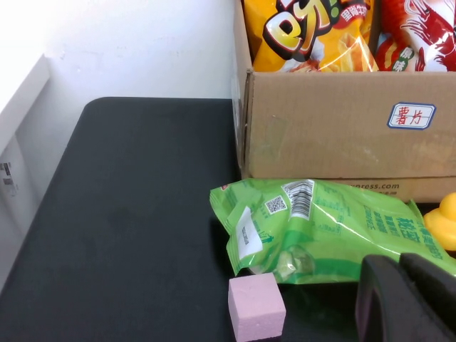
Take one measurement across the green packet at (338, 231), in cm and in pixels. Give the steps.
Actual size ≈ 17.0 cm
Edge pixels: (226, 231), (428, 231)
Size in pixels = 428 - 226 = 202 px
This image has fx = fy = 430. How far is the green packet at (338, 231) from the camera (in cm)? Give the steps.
Depth = focal length · actual size / size in pixels = 430 · 17.0 / 202 = 36.2 cm
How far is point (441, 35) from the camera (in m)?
0.461
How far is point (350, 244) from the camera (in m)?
0.346
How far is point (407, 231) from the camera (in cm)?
36.0
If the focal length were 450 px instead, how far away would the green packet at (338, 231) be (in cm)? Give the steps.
Depth = focal length · actual size / size in pixels = 450 · 17.0 / 202 = 37.9 cm
